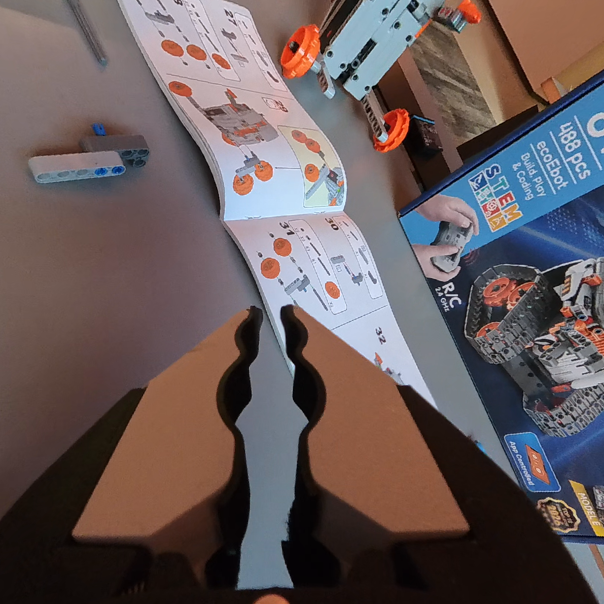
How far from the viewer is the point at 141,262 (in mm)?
191

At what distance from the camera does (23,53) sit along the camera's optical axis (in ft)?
0.64

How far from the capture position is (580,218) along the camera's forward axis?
0.30m

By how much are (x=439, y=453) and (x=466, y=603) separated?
2.8 cm

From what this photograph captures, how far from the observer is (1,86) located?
0.592 ft

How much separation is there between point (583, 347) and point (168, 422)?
1.070 feet

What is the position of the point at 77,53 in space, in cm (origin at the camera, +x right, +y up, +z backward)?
(-11.8, 12.7, -21.7)

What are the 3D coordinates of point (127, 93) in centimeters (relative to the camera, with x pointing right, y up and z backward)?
(-9.8, 11.3, -22.9)

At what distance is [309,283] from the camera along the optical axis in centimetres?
25.8

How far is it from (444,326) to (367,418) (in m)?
0.31

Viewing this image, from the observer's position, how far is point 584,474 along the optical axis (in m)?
0.31

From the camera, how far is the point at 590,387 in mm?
305

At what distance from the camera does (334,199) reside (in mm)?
313

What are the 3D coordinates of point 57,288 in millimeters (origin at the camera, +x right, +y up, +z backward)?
(-101, 4, -159)

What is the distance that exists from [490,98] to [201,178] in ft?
16.60

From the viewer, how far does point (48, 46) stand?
0.678ft
